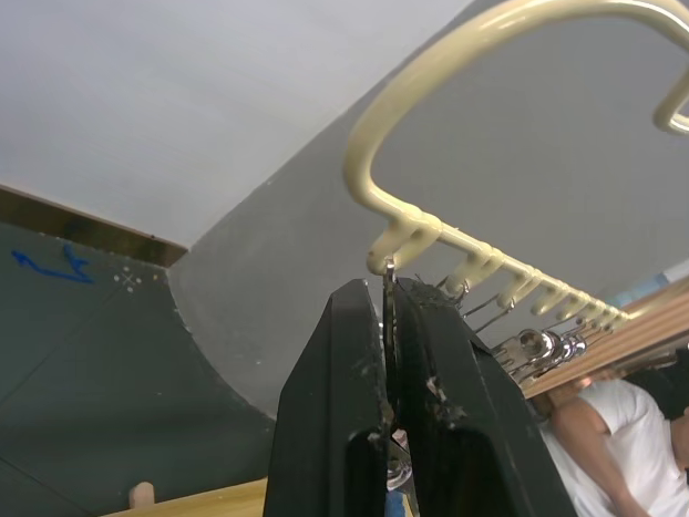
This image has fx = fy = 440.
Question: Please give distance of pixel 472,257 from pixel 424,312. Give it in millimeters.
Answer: Estimated: 47 mm.

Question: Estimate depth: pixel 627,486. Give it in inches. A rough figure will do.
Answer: 40 in or so.

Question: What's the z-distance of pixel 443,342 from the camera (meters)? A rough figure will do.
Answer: Maybe 0.07 m.

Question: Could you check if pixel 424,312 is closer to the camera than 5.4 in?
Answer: Yes

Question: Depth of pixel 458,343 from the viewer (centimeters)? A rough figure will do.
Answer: The camera is 7 cm from pixel 458,343.

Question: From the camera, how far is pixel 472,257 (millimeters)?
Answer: Pixel 472,257 sits about 119 mm away.

